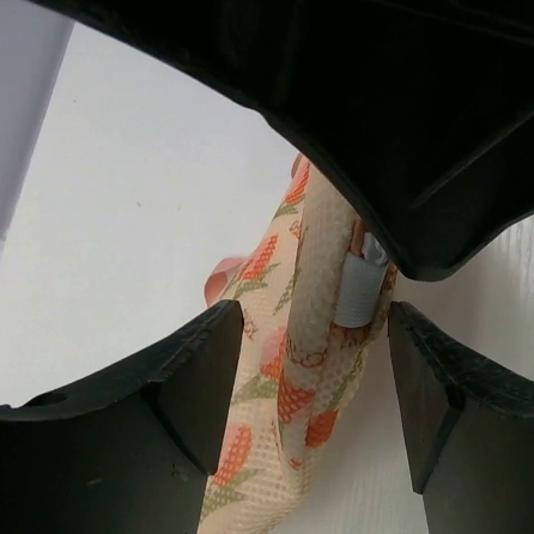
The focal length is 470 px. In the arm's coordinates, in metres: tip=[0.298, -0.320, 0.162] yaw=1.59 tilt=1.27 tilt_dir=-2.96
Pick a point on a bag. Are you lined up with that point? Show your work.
Bag: at (293, 419)
Going straight down, the gripper lands at: (313, 309)
Gap right in the picture ≈ -0.018 m
Gap up in the picture ≈ -0.034 m
Picture right, in the arm's axes = (cos(yaw), sin(yaw)) = (cos(1.59), sin(1.59)) = (-0.019, 1.000)
Picture up, in the arm's axes = (-sin(yaw), cos(yaw)) = (-1.000, -0.019)
Move = gap right · picture right + gap up · picture up = -0.018 · (-0.019, 1.000) + (-0.034) · (-1.000, -0.019) = (0.034, -0.017) m
Target = tip + move = (0.298, -0.320) + (0.034, -0.017) = (0.332, -0.337) m
Distance to move = √(0.034² + (-0.017)²) = 0.038 m
Lined up (within 0.02 m)? 0.038 ≥ 0.02, so no
